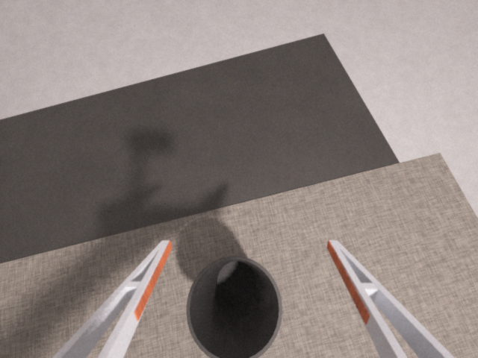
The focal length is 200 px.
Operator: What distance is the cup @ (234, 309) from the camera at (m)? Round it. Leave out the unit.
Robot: 0.25
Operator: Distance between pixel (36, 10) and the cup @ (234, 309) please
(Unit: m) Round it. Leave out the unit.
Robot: 2.64
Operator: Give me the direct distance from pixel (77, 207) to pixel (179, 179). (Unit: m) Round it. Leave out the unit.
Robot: 0.16
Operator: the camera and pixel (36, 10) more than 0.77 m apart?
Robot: yes
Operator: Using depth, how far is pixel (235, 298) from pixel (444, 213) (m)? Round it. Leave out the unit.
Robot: 0.33
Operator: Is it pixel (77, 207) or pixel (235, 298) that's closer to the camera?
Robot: pixel (235, 298)
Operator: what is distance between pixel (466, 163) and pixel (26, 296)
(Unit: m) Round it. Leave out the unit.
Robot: 1.97
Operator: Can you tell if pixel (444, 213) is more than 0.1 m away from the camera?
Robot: yes
